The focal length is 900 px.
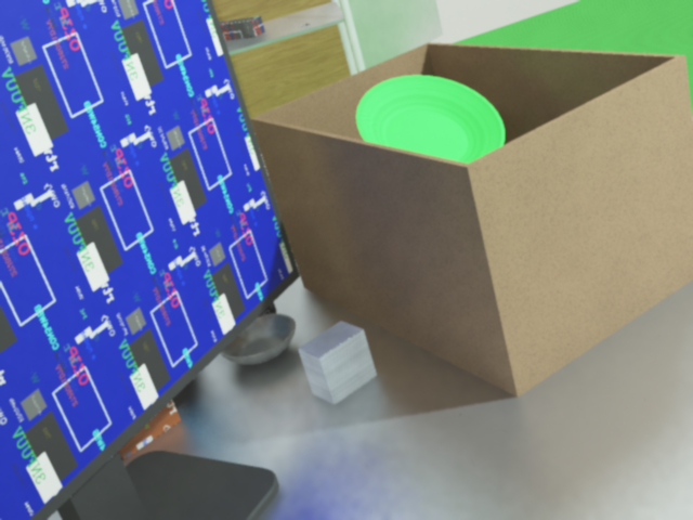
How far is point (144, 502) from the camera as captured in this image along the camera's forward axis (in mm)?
780

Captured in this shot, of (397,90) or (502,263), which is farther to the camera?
(397,90)

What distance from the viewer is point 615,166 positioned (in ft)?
2.595

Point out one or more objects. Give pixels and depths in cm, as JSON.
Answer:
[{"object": "plate", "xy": [430, 118], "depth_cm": 96.4}, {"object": "block", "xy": [338, 362], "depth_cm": 84.8}, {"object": "bowl", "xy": [261, 339], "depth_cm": 100.2}]

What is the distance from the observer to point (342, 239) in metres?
0.948

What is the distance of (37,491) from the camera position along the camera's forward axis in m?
0.648

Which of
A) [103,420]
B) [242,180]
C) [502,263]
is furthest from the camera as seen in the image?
[242,180]

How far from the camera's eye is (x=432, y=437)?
772 millimetres

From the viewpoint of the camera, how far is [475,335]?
31.67 inches

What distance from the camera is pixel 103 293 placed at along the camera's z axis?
69.8 centimetres

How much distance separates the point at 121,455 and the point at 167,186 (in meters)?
0.279

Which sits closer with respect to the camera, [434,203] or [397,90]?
[434,203]

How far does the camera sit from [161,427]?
34.93 inches

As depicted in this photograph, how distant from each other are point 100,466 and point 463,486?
0.931 feet

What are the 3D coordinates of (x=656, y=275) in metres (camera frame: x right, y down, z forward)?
(0.295, 0.015, 0.856)

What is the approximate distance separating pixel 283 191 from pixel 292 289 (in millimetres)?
141

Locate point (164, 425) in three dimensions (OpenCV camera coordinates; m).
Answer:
(-0.180, 0.163, 0.889)

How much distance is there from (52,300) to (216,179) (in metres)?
0.205
